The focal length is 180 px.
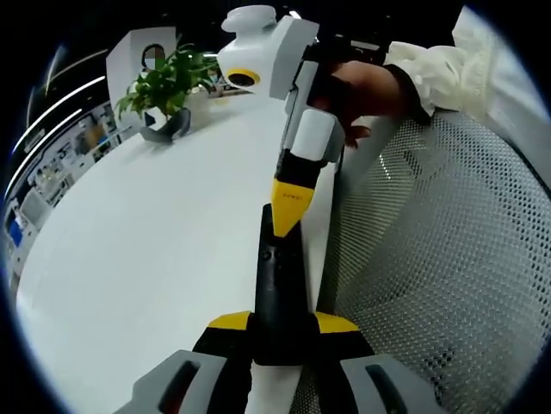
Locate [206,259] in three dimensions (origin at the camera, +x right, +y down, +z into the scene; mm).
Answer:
(-75, 37, 161)

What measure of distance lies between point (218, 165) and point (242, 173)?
63 millimetres

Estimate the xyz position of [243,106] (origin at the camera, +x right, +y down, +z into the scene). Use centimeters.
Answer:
(-18.9, -52.2, 69.8)

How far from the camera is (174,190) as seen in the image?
0.808 feet

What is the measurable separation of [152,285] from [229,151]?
277mm

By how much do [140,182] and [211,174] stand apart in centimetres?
17.6

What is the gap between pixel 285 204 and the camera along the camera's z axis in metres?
0.126

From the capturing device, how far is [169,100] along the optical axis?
1.278 ft

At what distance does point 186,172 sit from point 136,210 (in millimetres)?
114

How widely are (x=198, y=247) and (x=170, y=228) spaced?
56 millimetres

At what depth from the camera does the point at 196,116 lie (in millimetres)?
482

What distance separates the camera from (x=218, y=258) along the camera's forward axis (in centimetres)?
16.2

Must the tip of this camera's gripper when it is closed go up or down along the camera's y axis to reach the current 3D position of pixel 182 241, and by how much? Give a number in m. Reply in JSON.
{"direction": "up", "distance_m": 0.028}

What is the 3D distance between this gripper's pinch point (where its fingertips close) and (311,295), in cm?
2.5

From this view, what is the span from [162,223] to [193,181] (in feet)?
0.301

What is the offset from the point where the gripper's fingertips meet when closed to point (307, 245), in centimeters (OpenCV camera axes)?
(2.4, -2.8, 4.4)

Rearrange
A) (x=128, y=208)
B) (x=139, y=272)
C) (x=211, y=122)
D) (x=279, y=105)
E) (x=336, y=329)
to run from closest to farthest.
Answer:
(x=336, y=329)
(x=139, y=272)
(x=128, y=208)
(x=211, y=122)
(x=279, y=105)

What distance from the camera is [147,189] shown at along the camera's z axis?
10.10 inches

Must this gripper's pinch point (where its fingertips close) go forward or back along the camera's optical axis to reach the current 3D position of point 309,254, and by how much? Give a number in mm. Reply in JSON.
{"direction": "forward", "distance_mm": 36}

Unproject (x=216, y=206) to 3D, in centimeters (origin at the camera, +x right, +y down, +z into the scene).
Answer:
(-8.4, -1.8, 21.4)

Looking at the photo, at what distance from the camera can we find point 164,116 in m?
0.429

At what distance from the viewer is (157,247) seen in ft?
0.557

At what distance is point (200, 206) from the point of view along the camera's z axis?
8.48 inches

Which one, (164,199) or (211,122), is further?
(211,122)

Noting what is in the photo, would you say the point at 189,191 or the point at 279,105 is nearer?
the point at 189,191

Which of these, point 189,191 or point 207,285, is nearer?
point 207,285

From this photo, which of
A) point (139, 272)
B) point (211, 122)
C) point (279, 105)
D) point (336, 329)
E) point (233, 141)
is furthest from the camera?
point (279, 105)
